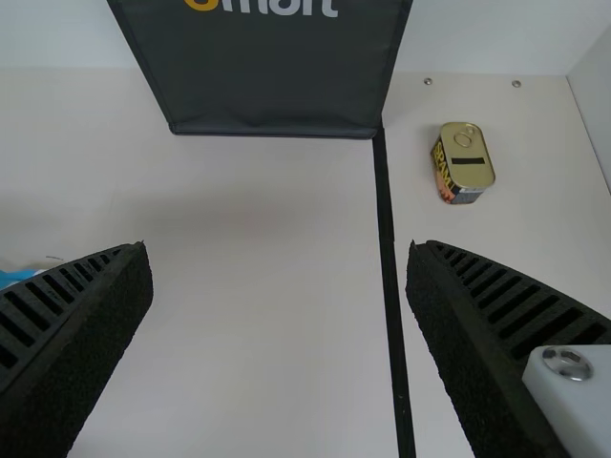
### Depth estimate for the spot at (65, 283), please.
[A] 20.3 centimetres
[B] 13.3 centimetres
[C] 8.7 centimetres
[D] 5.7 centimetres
C

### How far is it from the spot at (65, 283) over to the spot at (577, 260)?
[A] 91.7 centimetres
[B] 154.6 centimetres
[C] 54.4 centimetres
C

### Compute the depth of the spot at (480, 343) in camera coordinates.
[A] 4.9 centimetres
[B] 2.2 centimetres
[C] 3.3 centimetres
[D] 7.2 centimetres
D

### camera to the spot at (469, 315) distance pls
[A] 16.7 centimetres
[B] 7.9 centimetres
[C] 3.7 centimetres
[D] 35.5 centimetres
B

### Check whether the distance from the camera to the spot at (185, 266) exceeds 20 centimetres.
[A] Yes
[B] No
A

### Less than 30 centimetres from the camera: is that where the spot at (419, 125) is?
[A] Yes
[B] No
B

